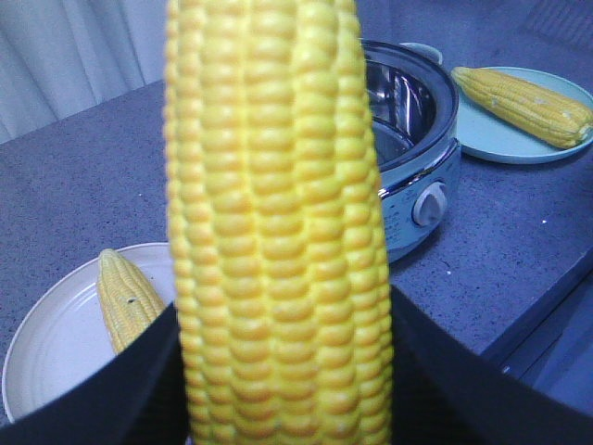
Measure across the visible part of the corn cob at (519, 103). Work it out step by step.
Actual size ≈ 4.9 cm
Edge pixels: (510, 122), (530, 83)
Size in pixels = √((530 - 510)² + (122 - 83)²) = 44 px
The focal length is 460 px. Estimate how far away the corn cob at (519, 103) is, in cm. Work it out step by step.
Depth = focal length × actual size / size in pixels = 460 × 4.9 / 44 = 51.2 cm
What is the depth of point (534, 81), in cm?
60.5
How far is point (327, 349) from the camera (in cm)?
8.6
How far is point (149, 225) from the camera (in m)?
0.518
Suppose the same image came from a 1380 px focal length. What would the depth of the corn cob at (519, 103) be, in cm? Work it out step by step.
Depth = focal length × actual size / size in pixels = 1380 × 4.9 / 44 = 153.7 cm
